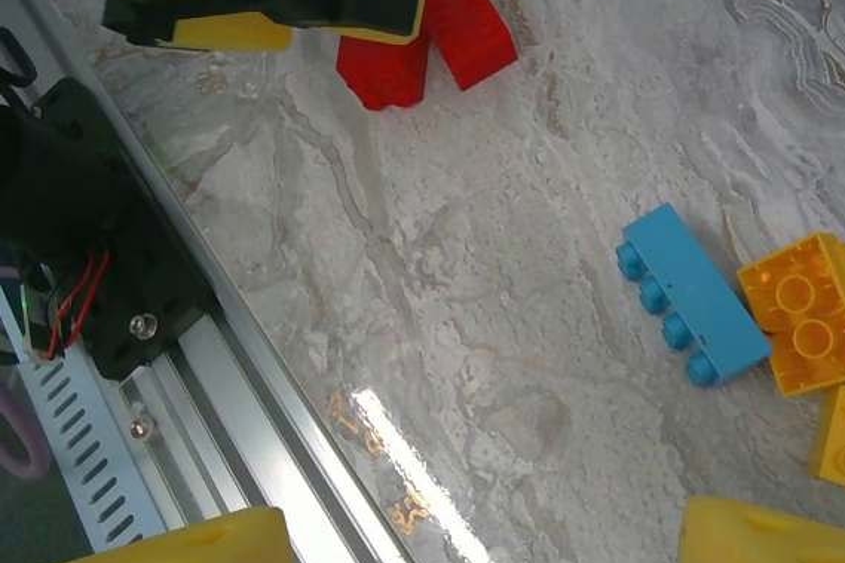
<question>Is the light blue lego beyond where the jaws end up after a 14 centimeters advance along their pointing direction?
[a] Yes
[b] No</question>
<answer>b</answer>
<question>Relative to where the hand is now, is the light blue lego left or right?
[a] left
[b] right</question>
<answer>b</answer>
